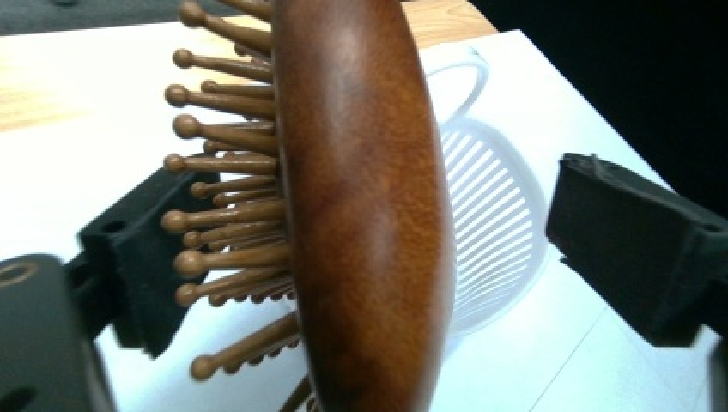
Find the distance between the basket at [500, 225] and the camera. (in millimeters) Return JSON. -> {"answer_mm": 213}
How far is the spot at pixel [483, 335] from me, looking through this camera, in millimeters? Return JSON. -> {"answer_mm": 251}
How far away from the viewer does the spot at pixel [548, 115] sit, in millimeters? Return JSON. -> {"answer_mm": 425}
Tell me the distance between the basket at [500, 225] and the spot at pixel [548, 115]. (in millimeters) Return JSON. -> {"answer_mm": 276}
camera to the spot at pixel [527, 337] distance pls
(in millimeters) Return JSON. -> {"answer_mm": 264}
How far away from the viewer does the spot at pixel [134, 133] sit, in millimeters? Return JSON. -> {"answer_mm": 233}
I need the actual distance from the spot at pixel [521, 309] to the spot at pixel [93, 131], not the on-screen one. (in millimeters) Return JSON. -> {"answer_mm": 309}
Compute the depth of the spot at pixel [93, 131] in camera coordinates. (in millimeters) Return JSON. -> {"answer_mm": 223}
